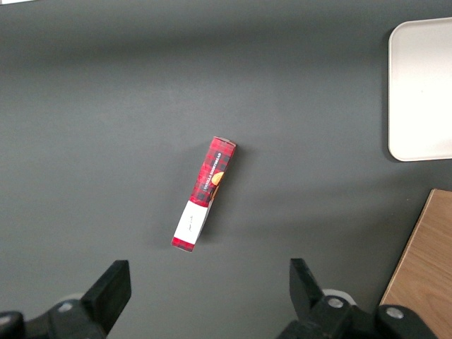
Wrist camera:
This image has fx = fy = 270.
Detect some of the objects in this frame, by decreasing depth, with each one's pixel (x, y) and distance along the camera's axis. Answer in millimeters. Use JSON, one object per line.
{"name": "white plastic tray", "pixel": [420, 98], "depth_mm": 535}
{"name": "brown wooden board", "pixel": [421, 282], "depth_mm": 514}
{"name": "red plaid box", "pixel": [220, 151], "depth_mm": 476}

